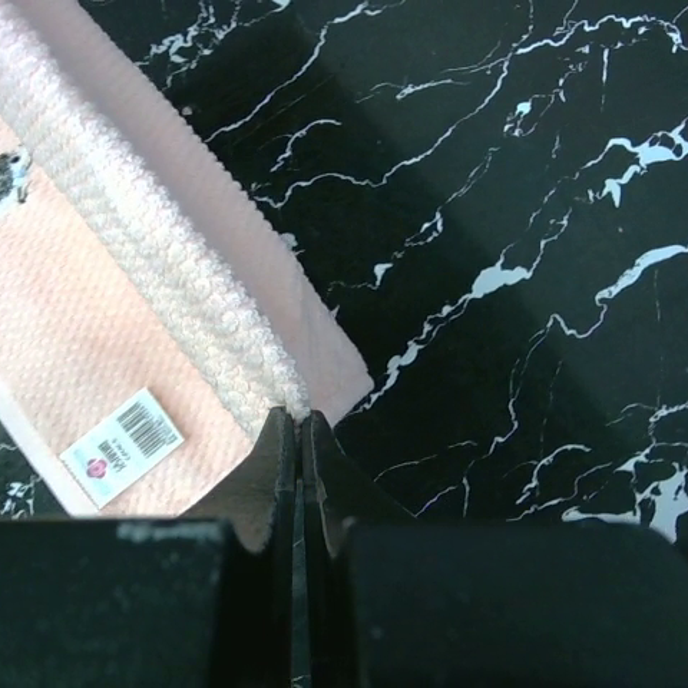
real length of the smooth white printed label: 5.1 centimetres.
grip width for the smooth white printed label: 3.0 centimetres.
camera-to-towel distance: 26.3 centimetres.
range to the smooth white printed label: 25.1 centimetres.
